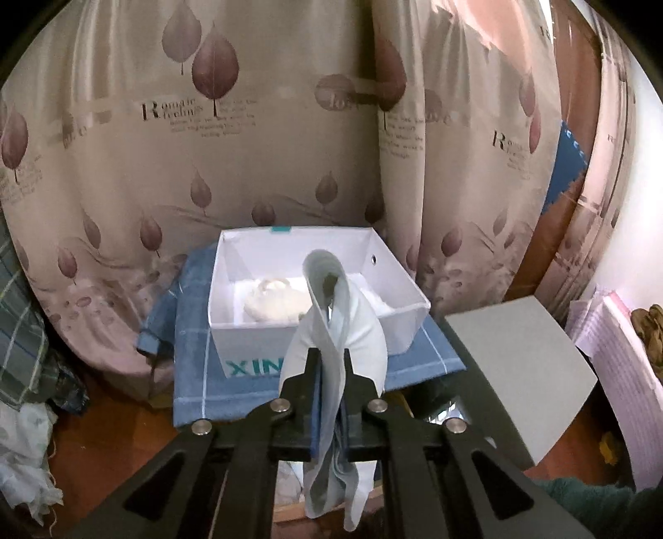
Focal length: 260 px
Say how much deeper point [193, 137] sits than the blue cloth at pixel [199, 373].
Approximately 7.6 cm.
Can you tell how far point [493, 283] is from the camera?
The camera is 74.3 cm from point [493, 283].
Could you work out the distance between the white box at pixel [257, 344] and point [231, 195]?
Around 38.6 cm, point to point.
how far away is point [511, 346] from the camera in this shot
I'd estimate 48.0 cm.
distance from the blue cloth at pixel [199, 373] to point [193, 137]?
43.9 cm
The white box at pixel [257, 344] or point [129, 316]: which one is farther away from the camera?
It's point [129, 316].
